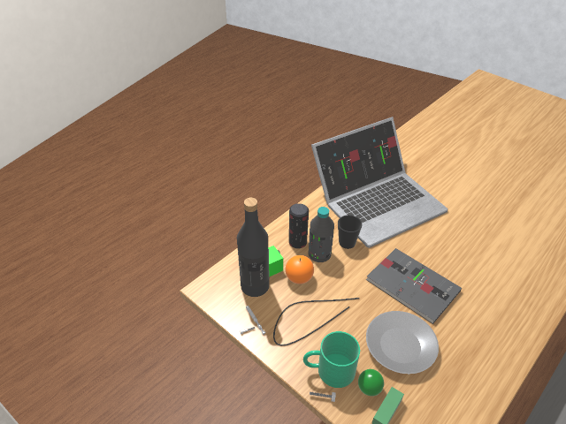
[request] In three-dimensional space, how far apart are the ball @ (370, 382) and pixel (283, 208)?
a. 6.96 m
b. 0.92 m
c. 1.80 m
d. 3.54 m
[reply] c
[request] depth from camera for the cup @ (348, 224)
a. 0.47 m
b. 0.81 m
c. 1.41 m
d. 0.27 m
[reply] c
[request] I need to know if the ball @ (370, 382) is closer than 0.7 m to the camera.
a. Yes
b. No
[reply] b
